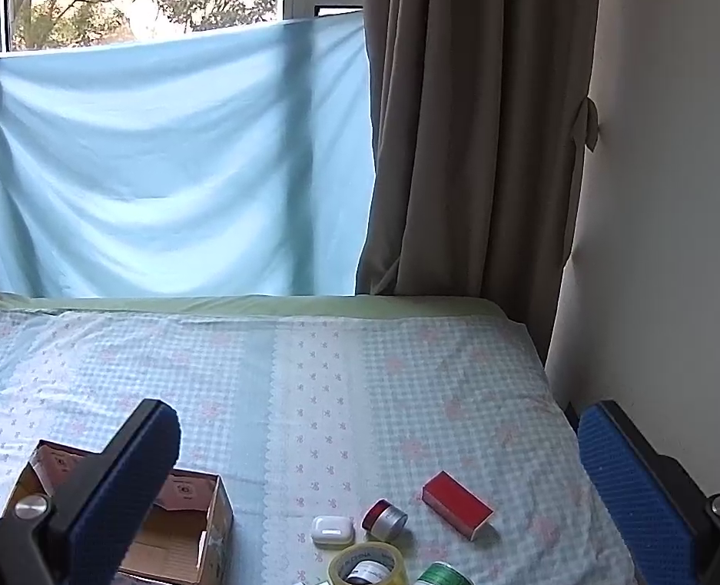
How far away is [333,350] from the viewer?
94.7cm

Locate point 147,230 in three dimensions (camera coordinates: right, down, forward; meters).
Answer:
(-0.600, -0.170, 1.222)

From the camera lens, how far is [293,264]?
1310 mm

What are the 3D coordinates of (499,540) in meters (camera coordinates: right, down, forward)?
(0.196, 0.356, 0.586)

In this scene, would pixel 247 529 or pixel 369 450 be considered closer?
pixel 247 529

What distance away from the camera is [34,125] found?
103.3cm

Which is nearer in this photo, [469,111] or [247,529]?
[247,529]

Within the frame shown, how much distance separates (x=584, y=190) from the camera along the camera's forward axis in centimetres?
95.8

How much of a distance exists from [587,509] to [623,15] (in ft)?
2.956

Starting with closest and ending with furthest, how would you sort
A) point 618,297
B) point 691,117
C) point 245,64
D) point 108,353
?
point 691,117 < point 618,297 < point 108,353 < point 245,64

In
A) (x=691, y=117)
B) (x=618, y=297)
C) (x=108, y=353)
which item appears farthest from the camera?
(x=108, y=353)

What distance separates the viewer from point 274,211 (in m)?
1.221

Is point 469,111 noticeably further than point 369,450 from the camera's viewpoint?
Yes

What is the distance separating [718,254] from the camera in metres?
0.558

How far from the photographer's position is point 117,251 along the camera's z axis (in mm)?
1252

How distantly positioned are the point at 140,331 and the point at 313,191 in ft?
1.839

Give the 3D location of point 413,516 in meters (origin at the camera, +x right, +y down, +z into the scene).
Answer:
(0.075, 0.329, 0.633)

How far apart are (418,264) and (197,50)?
0.757 meters

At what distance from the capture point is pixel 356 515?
2.093 ft

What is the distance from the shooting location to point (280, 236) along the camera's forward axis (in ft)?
4.141

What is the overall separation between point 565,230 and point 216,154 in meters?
0.871

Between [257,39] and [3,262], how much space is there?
1.119 metres

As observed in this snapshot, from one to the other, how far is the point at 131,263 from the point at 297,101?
673 mm
